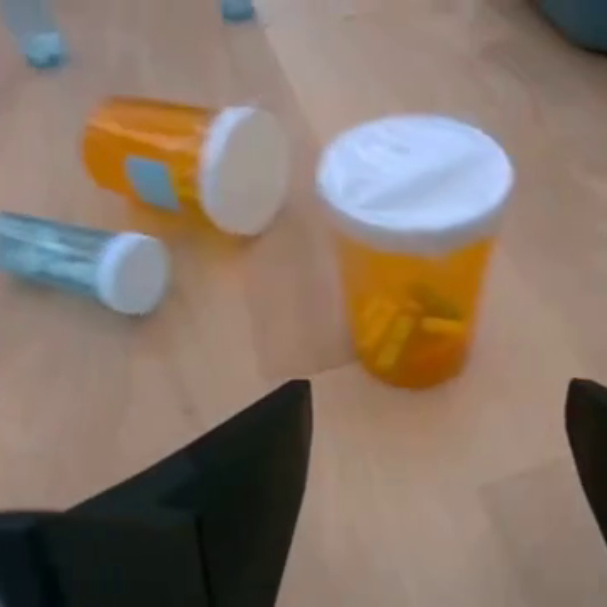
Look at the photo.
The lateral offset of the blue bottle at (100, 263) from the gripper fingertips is 100 millimeters to the left.
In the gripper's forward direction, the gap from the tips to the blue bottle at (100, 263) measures 68 millimeters.
